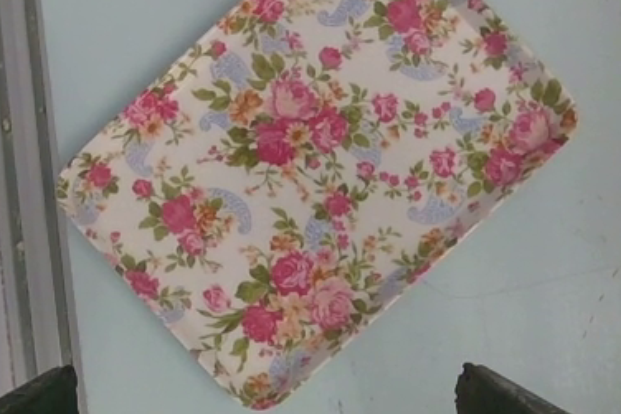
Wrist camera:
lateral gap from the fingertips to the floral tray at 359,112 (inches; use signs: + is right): +2.3
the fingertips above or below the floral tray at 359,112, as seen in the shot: below
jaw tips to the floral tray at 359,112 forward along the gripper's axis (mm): 293
